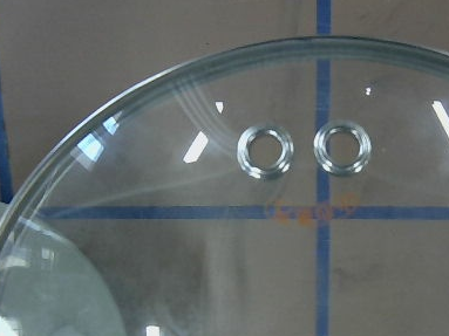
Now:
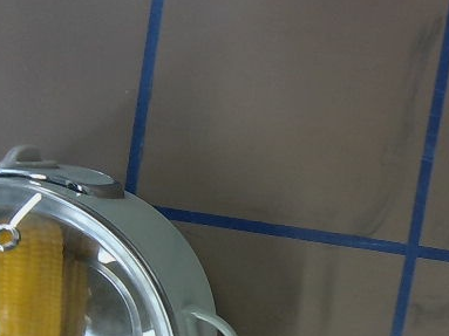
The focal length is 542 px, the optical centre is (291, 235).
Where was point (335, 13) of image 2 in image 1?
out of view
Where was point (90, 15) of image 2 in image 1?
out of view
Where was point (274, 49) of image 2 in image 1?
[126, 6]
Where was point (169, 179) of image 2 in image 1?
[44, 175]
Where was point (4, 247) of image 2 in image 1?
out of view
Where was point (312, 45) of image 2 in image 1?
out of view
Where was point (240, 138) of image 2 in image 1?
hidden
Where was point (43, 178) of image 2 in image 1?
out of view
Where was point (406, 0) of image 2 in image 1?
out of view
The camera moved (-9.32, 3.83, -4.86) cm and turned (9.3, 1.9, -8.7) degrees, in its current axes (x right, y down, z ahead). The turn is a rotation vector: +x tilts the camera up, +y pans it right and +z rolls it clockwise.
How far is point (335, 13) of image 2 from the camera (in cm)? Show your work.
Match in image 1: out of view, so can't triangulate
Estimated depth: about 43.9 cm
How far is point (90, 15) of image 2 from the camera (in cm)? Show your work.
Match in image 1: out of view, so can't triangulate
Estimated depth: about 44.5 cm
